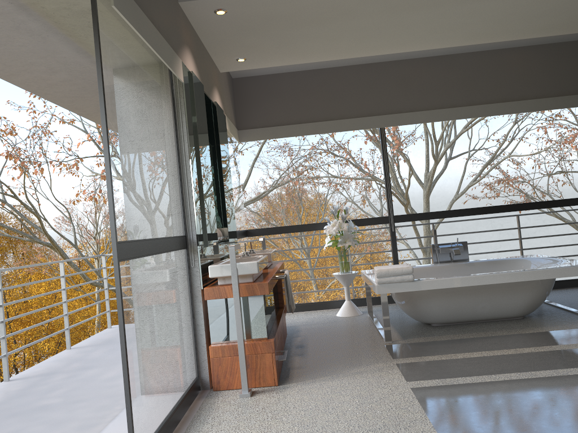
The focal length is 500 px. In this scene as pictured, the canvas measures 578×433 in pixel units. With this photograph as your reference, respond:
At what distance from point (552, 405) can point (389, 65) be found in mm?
4569

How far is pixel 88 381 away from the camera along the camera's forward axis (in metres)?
3.98

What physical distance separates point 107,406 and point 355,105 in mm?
4399

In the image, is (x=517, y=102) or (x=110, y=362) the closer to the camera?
(x=110, y=362)

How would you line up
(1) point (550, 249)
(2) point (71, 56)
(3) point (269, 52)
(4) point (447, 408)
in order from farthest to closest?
(1) point (550, 249), (3) point (269, 52), (2) point (71, 56), (4) point (447, 408)

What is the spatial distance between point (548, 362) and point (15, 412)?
359cm

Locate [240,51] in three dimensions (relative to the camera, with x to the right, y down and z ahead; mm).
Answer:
(-461, -1530, 4783)

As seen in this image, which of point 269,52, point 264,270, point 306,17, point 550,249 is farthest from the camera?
point 550,249

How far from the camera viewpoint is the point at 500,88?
6148mm

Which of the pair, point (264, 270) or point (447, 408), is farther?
point (264, 270)

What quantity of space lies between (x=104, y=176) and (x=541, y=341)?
9296 millimetres

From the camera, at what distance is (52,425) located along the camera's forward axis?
3.07 metres

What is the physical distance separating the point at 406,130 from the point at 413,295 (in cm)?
414

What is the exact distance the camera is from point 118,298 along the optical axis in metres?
2.23

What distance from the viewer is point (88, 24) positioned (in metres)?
2.81

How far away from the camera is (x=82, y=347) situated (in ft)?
17.5

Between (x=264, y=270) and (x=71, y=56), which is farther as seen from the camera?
(x=264, y=270)

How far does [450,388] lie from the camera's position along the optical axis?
10.00 ft

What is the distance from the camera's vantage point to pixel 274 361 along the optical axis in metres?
3.41

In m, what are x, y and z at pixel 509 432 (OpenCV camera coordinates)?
(1.05, 1.05, 2.37)

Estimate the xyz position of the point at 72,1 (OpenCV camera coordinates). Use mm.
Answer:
(-1093, -1062, 2527)

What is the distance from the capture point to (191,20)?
399 cm

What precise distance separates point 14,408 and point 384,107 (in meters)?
4.90
